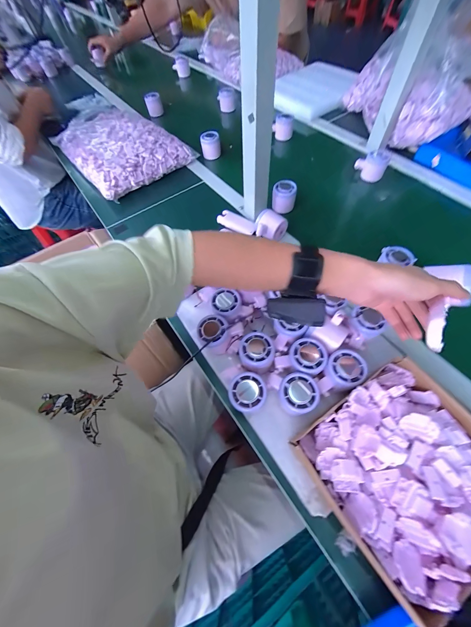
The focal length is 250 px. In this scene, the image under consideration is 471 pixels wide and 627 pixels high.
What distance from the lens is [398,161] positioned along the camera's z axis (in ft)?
2.212

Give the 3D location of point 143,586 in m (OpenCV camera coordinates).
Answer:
(-0.093, 0.279, 0.249)

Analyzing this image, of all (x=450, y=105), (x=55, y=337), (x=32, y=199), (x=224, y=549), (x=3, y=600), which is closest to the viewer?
(x=3, y=600)

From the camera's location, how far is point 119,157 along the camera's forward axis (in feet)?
2.261

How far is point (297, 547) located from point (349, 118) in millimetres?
1347

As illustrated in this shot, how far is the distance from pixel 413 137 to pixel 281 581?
1173 millimetres

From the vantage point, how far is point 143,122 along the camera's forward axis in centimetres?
74.6

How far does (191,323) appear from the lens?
1.554 feet

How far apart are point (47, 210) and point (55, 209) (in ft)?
0.093

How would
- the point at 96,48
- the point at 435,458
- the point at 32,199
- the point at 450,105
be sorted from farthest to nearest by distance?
the point at 96,48
the point at 32,199
the point at 450,105
the point at 435,458

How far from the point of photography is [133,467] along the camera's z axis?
314 mm

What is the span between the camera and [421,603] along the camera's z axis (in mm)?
246

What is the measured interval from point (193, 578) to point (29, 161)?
4.410ft

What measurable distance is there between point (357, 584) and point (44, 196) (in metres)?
1.404

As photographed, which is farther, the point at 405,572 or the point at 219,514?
the point at 219,514

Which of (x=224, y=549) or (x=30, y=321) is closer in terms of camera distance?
(x=30, y=321)

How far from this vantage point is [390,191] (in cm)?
71.3

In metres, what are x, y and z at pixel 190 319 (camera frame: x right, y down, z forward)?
(-0.087, 0.012, 0.477)

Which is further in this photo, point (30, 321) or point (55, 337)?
point (55, 337)

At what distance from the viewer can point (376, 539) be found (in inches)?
10.41

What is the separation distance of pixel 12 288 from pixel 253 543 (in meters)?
0.521

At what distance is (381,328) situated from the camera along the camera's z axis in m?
0.386

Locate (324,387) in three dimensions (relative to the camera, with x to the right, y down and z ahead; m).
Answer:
(0.133, 0.112, 0.369)
